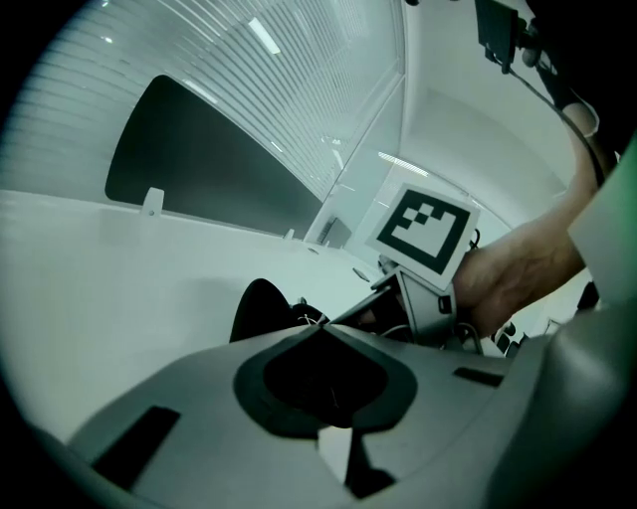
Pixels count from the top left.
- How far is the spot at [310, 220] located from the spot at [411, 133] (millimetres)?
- 2236 mm.
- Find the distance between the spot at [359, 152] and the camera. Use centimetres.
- 83 cm.
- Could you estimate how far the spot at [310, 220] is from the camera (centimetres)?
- 76 cm.
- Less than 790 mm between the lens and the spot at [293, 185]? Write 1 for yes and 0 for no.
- 1
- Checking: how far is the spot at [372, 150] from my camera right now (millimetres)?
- 973 mm.
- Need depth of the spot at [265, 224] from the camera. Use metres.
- 0.52 m.
